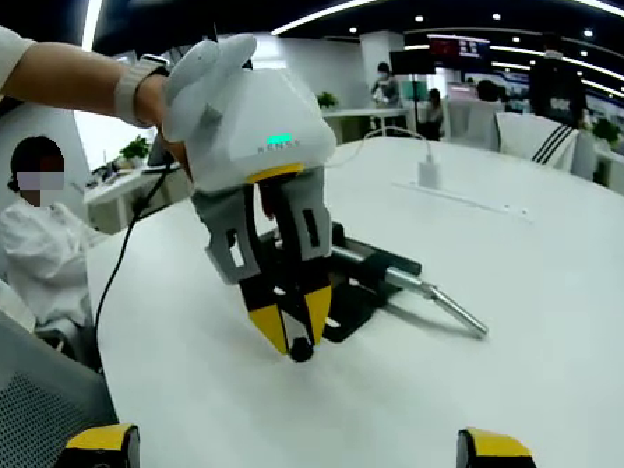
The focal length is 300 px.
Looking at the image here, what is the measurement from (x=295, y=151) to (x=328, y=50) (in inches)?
239.37

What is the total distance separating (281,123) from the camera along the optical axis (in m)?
0.120

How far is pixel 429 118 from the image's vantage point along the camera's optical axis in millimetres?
3867

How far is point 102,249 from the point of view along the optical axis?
0.542 m

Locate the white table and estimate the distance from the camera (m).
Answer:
[526,398], 0.144 m

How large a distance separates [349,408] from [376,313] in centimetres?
9.9

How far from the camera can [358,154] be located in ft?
2.995

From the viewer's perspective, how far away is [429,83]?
4.085 m

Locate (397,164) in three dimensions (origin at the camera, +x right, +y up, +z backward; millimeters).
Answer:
(222, 189, -745)

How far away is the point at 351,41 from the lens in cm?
518.3

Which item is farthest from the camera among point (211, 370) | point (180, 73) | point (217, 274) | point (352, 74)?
point (352, 74)

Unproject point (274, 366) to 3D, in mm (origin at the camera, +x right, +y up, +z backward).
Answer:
(-29, -102, -211)

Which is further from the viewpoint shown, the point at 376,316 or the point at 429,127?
the point at 429,127

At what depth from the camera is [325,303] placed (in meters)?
0.208

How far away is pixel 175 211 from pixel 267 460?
0.639 metres

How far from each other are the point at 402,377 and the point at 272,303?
0.107 meters

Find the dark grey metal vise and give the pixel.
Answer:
(366,292)

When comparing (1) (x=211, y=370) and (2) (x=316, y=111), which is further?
(1) (x=211, y=370)

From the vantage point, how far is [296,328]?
247mm
